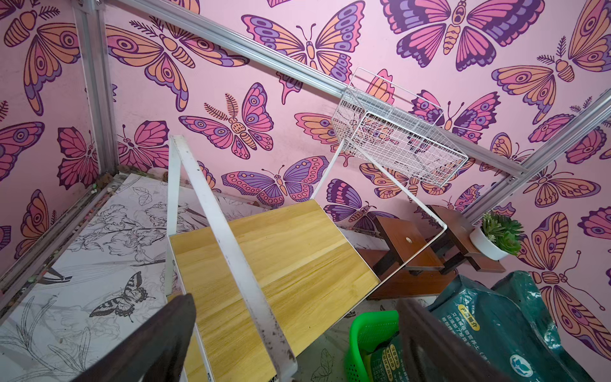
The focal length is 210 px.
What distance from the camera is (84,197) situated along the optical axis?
0.533 meters

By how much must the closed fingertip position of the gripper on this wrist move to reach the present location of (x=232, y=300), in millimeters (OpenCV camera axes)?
(-79, 79, 169)

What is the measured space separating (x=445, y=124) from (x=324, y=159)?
1.134 ft

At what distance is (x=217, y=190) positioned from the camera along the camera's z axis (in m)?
0.679

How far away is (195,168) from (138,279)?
1.240 feet

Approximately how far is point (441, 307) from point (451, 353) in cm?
31.5

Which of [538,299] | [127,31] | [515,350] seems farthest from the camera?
[127,31]

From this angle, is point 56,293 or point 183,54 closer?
point 56,293

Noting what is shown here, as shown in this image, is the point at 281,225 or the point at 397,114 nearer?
the point at 281,225

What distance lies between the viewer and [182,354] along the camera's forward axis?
8.5 centimetres

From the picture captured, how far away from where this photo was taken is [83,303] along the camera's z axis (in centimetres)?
36.6

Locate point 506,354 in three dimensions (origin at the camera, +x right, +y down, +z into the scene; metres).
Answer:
(0.249, 0.185, 0.253)

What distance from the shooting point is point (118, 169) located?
0.595 metres

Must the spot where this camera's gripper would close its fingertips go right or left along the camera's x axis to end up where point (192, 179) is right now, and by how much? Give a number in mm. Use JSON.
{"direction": "left", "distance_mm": 84}

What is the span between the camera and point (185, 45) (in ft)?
1.464

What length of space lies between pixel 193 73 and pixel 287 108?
22.1cm

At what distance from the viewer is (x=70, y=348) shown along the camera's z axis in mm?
324

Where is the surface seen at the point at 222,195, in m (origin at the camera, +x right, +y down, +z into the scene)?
(-0.229, 0.022, 0.667)

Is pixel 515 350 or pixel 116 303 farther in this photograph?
pixel 116 303

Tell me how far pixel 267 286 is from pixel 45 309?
0.370m

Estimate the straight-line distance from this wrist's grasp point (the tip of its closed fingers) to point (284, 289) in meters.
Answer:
0.223

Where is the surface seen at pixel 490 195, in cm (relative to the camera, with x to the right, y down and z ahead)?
(68.5, 2.6, 75.0)

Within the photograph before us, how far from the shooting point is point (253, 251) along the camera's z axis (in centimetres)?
32.4

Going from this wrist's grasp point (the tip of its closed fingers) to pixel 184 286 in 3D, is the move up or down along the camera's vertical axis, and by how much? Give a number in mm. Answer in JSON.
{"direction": "down", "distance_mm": 58}

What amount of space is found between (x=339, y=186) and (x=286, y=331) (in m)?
0.488

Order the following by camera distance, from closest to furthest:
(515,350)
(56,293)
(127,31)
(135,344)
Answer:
(135,344) → (515,350) → (56,293) → (127,31)

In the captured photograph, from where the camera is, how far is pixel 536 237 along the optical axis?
0.638 meters
